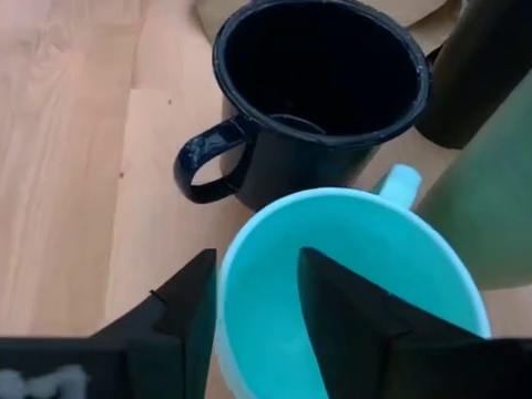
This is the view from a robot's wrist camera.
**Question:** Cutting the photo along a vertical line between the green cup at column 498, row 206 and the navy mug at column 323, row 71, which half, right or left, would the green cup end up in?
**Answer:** Right

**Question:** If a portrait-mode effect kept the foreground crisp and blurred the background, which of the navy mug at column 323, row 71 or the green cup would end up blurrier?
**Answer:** The navy mug

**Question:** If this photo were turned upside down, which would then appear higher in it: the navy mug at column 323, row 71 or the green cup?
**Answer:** The green cup

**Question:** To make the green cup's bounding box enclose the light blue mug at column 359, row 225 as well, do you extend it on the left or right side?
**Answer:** Left

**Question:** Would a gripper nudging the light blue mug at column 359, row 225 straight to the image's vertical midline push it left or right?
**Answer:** Left

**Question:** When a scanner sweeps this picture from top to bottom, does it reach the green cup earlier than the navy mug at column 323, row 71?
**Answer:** No

